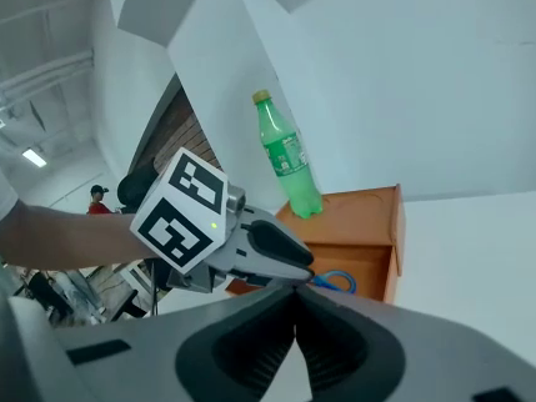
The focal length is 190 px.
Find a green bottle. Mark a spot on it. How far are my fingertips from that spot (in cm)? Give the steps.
Where the fingertips would meet: pixel (283, 283), depth: about 10.7 cm
Green bottle: pixel (280, 141), depth: about 29.7 cm
Forward = object depth - fingertip depth = 29.7 - 10.7 = 19.0 cm
Right of the fingertips: about -1.7 cm
Down from the fingertips: about -14.0 cm
Distance = sqrt(forward^2 + right^2 + down^2) = sqrt(19.0^2 + (-1.7)^2 + (-14.0)^2) = 23.7 cm
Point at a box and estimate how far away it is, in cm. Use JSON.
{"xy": [355, 237], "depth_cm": 25.9}
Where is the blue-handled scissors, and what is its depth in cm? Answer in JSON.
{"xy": [322, 279], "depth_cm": 27.8}
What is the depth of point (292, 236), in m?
0.247
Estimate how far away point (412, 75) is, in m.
0.382
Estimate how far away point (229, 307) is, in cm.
7.7
